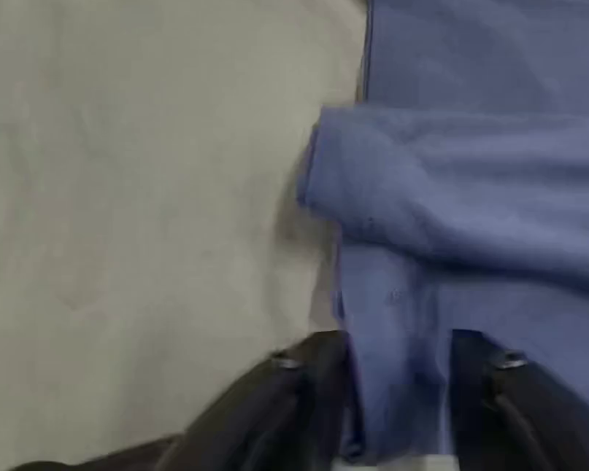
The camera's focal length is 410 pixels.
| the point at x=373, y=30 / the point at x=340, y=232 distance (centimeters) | 11 |
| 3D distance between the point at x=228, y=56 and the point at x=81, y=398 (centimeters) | 18 |
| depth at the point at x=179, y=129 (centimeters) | 19 |
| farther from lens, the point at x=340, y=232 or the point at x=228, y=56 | point at x=228, y=56 |
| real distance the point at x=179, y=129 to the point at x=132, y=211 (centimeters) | 4 |
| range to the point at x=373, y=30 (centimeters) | 20 |
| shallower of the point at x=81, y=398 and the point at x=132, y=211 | point at x=81, y=398 |
